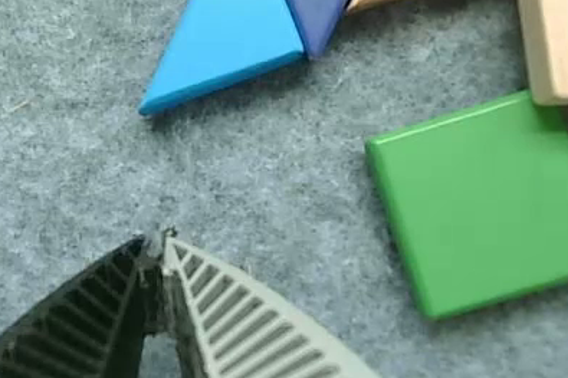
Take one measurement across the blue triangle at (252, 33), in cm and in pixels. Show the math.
Actual size: about 2.4 cm
Edge pixels: (188, 3), (300, 56)
Size in the image = sqrt((300 - 188)^2 + (56 - 3)^2) = 124 px
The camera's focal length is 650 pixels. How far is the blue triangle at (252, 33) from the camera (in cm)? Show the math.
Distance from the camera = focal length * actual size / size in the image = 650 * 2.4 / 124 = 12.6 cm
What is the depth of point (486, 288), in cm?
11.7
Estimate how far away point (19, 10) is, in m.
0.140
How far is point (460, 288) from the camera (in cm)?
11.7
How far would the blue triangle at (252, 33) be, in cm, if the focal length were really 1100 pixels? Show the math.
Distance from the camera = focal length * actual size / size in the image = 1100 * 2.4 / 124 = 21.3 cm
